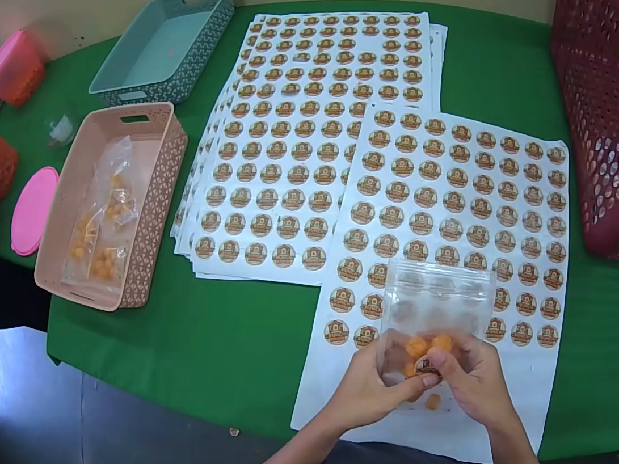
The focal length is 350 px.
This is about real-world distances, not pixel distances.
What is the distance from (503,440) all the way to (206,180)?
19.84 inches

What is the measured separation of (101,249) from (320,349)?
0.386 metres

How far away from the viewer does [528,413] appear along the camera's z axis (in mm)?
330

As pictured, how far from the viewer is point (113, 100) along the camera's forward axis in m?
0.580

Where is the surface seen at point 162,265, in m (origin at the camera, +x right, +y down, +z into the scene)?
(-0.220, 0.048, 0.486)

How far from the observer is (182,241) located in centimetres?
48.9

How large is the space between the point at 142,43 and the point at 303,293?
70.0 cm

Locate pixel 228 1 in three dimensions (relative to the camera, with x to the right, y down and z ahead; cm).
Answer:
(-19.3, -49.3, 61.9)

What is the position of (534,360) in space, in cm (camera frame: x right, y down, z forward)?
(27.8, 16.3, 34.9)

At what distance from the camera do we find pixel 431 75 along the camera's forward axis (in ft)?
1.648

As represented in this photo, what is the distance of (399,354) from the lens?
1.052 feet

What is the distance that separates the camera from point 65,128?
0.611 metres

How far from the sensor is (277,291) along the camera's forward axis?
0.445 meters

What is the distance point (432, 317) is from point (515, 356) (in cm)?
12.4

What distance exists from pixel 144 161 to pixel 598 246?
2.290ft

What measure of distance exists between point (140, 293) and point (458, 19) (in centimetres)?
73.8

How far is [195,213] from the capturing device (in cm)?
49.8

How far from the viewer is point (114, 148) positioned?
0.564m
